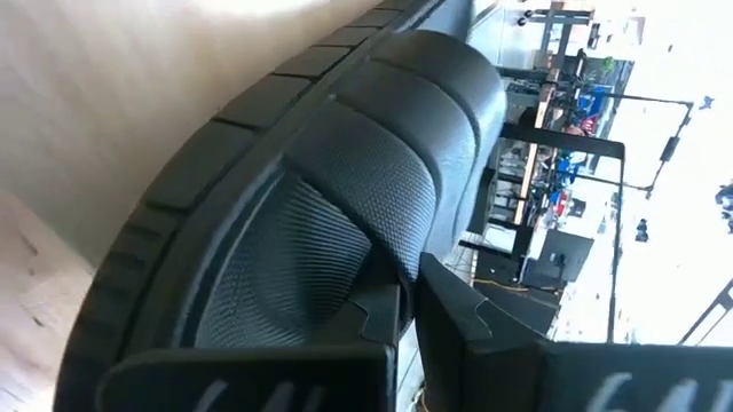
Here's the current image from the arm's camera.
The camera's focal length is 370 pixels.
**Would you say the spot at pixel (156,52) is behind the spot at pixel (481,316), depth-wise, from the camera's view?**
Yep.

**Please tell me the depth of the spot at pixel (643,247) as seen from the camera. Measure in cm. Leave out the unit.**
399.8

**Report the point-to-point distance between the spot at pixel (156,52) and the spot at pixel (694,136). Measure in cm. Leave out the unit.**
461.0

**What's the length of the vector from the spot at pixel (643,247) to the spot at pixel (481,316)? Measure in cm. Leave out the unit.**
489.9

**At what distance from the camera does the spot at pixel (131,262) appear? Measure in cm. Leave out the unit.**
8.7

**the depth at the spot at pixel (123,102)? Measure in cm. Leave out the unit.**
13.1

**Distance of the spot at pixel (553,118) from camera < 500cm?**
Yep.

